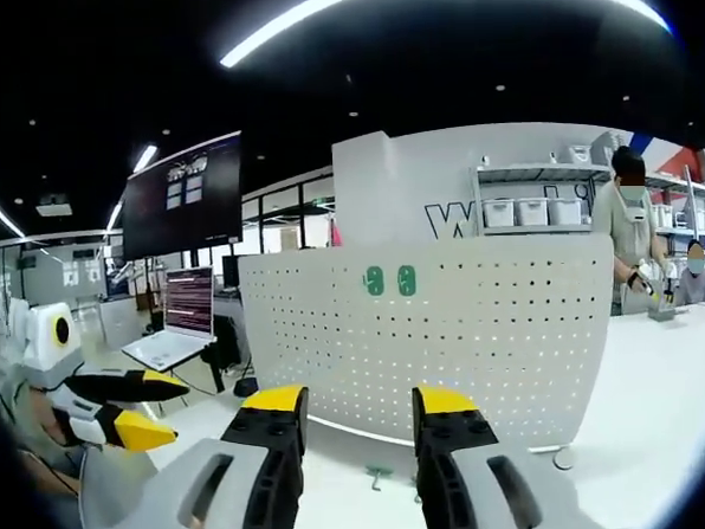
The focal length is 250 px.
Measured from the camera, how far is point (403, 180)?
2856 millimetres

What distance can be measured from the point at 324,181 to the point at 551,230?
341.7cm

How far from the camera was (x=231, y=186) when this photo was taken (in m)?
0.645

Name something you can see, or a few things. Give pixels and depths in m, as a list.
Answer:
- laptop (181,322): 0.750 m

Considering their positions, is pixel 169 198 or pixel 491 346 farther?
pixel 169 198

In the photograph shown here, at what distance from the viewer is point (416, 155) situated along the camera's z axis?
2755mm

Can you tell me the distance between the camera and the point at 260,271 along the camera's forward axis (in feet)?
1.656

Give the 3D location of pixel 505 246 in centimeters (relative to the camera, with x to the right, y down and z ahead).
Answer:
(20.2, -2.5, 28.6)

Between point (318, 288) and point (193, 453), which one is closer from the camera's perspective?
point (193, 453)

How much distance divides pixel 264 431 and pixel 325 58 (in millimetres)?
2405

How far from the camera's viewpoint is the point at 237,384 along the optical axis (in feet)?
1.927

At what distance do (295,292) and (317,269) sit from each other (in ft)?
0.236

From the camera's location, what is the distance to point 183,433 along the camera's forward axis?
0.366m

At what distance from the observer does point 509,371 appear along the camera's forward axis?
0.288m

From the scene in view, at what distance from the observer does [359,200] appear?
9.703 ft

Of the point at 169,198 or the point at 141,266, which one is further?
the point at 141,266

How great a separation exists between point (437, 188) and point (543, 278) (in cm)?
268.4

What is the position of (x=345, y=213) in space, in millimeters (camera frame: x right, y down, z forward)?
(-80, -625, 3038)
